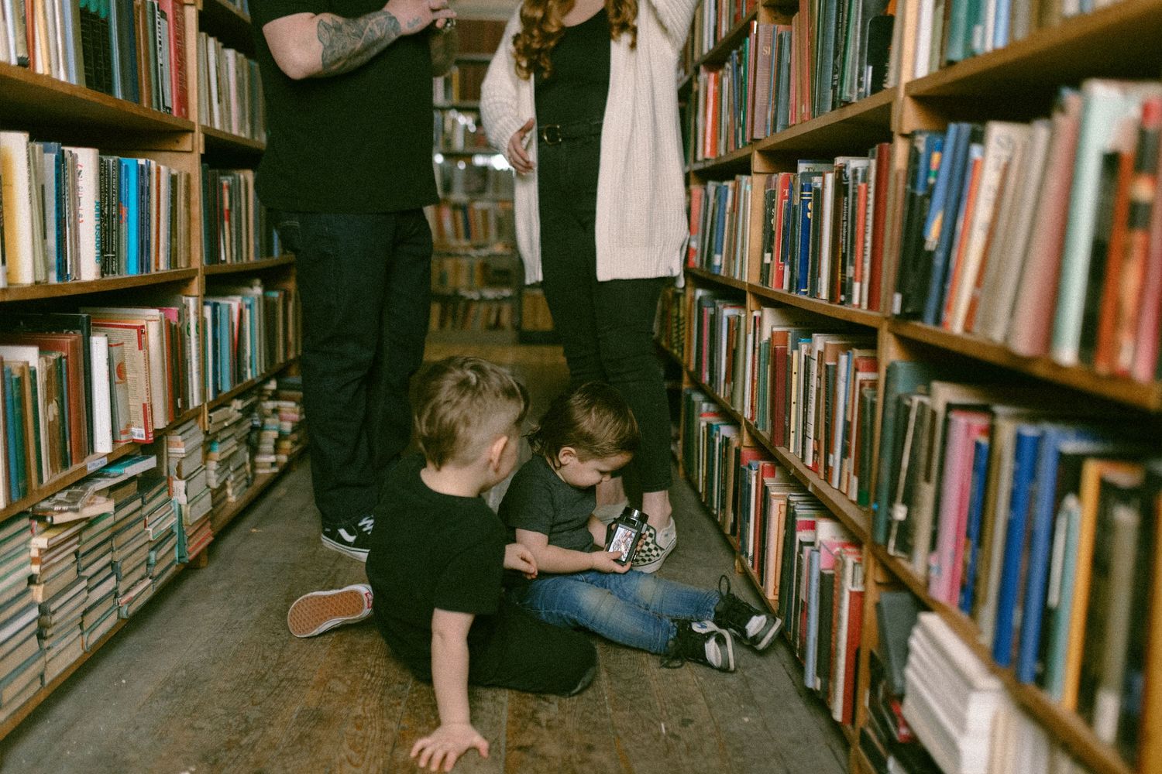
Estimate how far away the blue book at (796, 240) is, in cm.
177.5
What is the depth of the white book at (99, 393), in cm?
168.3
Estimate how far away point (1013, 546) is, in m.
0.899
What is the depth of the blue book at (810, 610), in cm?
152.2
